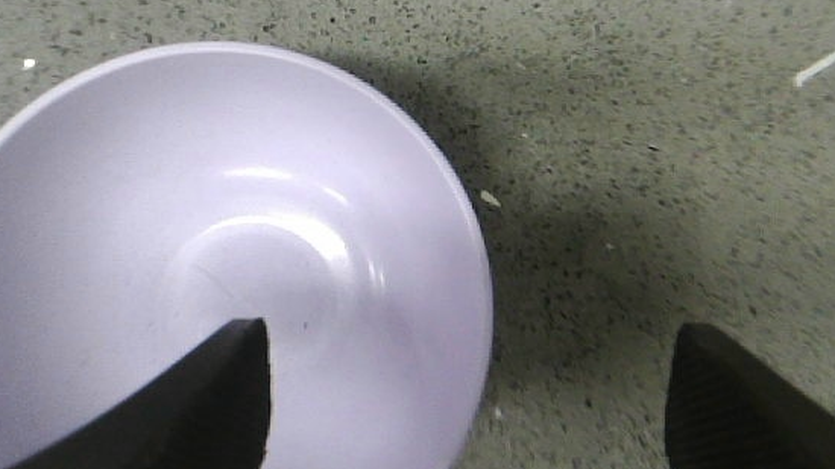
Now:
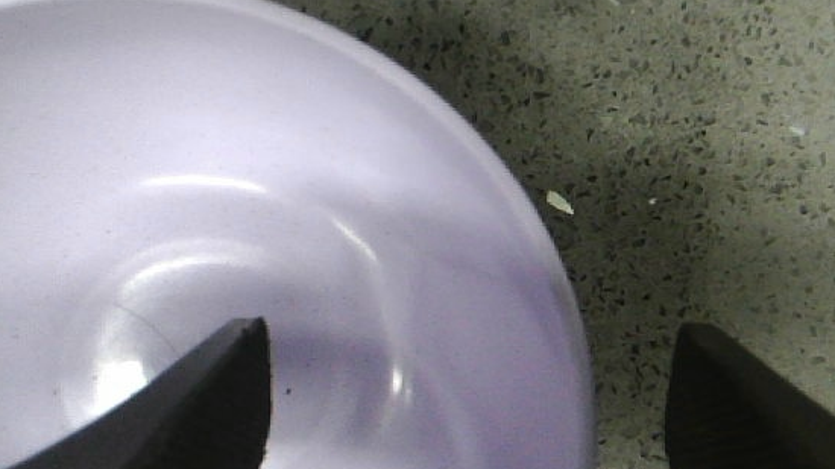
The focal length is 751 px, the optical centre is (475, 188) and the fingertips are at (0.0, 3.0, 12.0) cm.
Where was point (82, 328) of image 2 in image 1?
[171, 280]
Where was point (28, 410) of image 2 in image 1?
[132, 335]
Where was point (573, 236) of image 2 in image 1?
[500, 221]
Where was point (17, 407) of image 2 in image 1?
[125, 332]
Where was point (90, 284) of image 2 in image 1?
[178, 248]
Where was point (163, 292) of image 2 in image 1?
[225, 256]
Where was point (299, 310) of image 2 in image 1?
[312, 270]
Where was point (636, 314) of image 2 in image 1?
[547, 276]
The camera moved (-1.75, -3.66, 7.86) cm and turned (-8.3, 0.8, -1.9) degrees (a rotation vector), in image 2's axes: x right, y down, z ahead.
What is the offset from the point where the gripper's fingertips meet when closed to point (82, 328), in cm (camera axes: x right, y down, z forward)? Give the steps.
Match in image 1: (171, 280)
Lens distortion: small
Corrected for the turn = (171, 280) rotated by (8.3, -0.8, 1.9) degrees = (160, 161)
Parallax in y = 161 - 328 = -167 px
Pixels from centre = 161 - 188 = -27 px
Depth = (focal length · move down - pixels from centre · move ahead) / parallax = (751 · (-3.66) - (-27) · 7.86) / (-167) = (-2748.66 - (-212.22)) / (-167) = -2536.44 / (-167) = 15.2 cm
Right of the camera = (x - centre x) · depth / focal length = (82 - 475) · 15.2 / 751 = -8.0 cm
Down from the camera = (y - centre y) · depth / focal length = (328 - 188) · 15.2 / 751 = 2.8 cm
Offset = (right, down, depth) - fingertips = (-8.0, 2.8, 15.2) - (0.0, 3.0, 12.0) = (-8.0, -0.2, 3.2) cm
If I closed now, would that point be between the fingertips? no
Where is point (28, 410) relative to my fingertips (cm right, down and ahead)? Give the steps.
Match in image 1: (132, 335)
Lens distortion: small
Corrected for the turn = (132, 335) rotated by (8.3, -0.8, 1.9) degrees = (122, 214)
Parallax in y = 214 - 410 = -196 px
Pixels from centre = 214 - 188 = 26 px
Depth = (focal length · move down - pixels from centre · move ahead) / parallax = (751 · (-3.66) - 26 · 7.86) / (-196) = (-2748.66 - 204.36) / (-196) = -2953.02 / (-196) = 15.1 cm
Right of the camera = (x - centre x) · depth / focal length = (28 - 475) · 15.1 / 751 = -9.0 cm
Down from the camera = (y - centre y) · depth / focal length = (410 - 188) · 15.1 / 751 = 4.5 cm
Offset = (right, down, depth) - fingertips = (-9.0, 4.5, 15.1) - (0.0, 3.0, 12.0) = (-9.0, 1.5, 3.1) cm
If I closed now, would that point be between the fingertips? no
